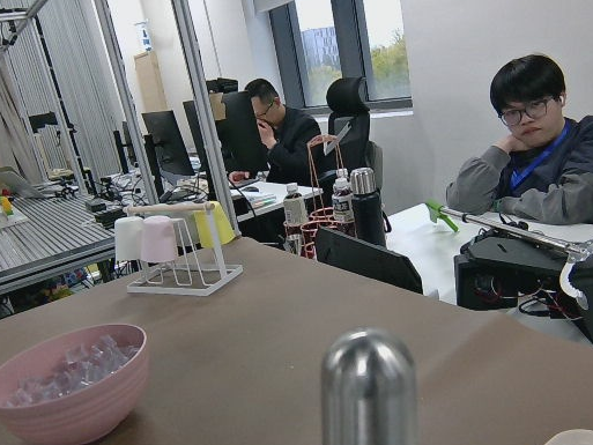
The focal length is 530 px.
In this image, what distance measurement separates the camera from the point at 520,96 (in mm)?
1508

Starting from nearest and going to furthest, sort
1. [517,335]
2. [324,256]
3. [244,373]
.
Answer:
[517,335] → [244,373] → [324,256]

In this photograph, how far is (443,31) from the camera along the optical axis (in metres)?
2.901

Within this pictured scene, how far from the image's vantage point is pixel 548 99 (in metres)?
1.497

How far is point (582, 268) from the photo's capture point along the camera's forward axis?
2.680 ft

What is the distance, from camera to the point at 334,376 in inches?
4.59

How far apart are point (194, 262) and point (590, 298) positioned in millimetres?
850

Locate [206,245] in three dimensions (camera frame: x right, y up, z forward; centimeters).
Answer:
(-19.2, -5.0, 115.1)

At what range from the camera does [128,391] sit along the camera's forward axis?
2.157 ft

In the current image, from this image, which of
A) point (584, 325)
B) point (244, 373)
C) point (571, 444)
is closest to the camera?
point (571, 444)

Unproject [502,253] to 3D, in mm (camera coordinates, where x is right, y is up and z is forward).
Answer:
(370, -56, 945)

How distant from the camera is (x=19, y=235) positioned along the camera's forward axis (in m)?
2.191

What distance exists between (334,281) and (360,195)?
0.350 meters

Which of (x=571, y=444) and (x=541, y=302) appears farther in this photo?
(x=541, y=302)

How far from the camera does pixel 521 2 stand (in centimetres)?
247.3

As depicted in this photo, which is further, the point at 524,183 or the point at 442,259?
the point at 524,183

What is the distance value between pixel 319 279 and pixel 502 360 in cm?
44.9

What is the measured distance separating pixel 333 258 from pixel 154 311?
39.8 cm

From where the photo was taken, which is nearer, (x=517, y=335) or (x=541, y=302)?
(x=517, y=335)

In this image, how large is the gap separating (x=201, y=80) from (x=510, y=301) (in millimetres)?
892

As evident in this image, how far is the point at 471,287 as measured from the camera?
38.98 inches

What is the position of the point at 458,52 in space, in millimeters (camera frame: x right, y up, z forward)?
(867, 910, 2852)

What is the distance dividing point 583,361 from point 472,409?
0.531ft
